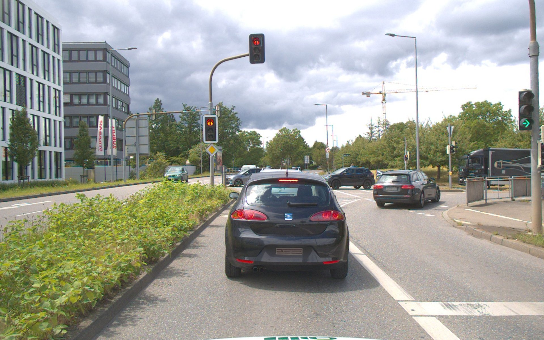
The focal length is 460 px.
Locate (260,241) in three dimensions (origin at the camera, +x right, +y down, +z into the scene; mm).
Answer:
(-204, 899, 5830)

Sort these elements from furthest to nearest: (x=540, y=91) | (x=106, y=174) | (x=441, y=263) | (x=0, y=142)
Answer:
(x=106, y=174)
(x=0, y=142)
(x=540, y=91)
(x=441, y=263)

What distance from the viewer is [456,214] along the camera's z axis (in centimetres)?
1514

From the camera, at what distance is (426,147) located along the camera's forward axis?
47.9 metres

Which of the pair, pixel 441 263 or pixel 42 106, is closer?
pixel 441 263

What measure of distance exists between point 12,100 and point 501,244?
46.5m

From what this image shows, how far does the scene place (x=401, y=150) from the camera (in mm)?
48590

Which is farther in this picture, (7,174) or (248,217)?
(7,174)

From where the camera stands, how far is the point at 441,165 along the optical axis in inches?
2044

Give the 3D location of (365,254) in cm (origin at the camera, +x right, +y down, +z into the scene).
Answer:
(162, 152, 837)

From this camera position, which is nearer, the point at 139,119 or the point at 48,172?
the point at 139,119

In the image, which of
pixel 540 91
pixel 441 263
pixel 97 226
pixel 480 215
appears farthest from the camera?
pixel 480 215

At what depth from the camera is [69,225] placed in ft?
25.4

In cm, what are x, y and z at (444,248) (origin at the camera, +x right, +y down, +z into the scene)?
(333, 152, 905)

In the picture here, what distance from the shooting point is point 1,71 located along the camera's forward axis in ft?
138

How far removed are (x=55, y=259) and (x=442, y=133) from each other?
47.4m

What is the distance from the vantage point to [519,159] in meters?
38.5

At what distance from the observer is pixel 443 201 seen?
21.1 meters

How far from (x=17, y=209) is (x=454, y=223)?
49.3ft

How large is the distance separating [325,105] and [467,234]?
190ft

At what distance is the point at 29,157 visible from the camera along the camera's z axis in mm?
35856

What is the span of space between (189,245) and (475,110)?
63602 millimetres

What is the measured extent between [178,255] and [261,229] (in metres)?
2.40
